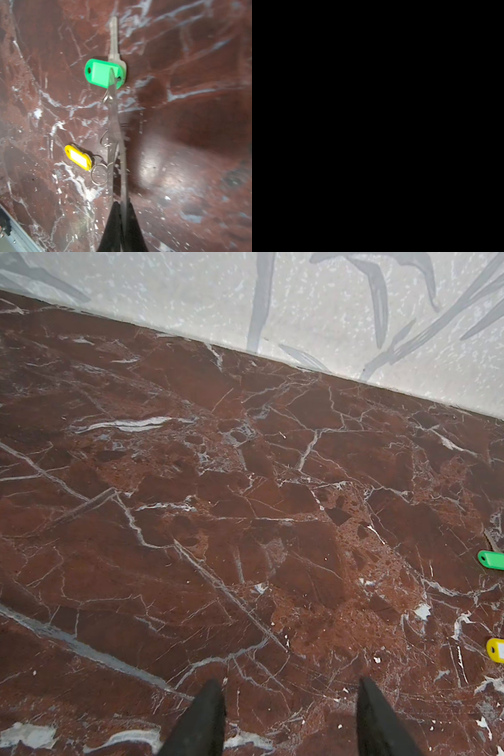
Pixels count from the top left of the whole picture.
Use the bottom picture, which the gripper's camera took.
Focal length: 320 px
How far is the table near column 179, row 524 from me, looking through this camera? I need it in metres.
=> 0.329 metres
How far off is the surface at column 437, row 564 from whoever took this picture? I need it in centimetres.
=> 35.5 centimetres
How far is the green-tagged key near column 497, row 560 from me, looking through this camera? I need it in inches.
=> 14.5 inches
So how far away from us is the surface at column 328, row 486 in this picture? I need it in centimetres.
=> 39.3 centimetres
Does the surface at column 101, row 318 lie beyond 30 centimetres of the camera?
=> Yes
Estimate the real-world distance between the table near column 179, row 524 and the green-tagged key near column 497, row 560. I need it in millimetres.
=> 378 millimetres
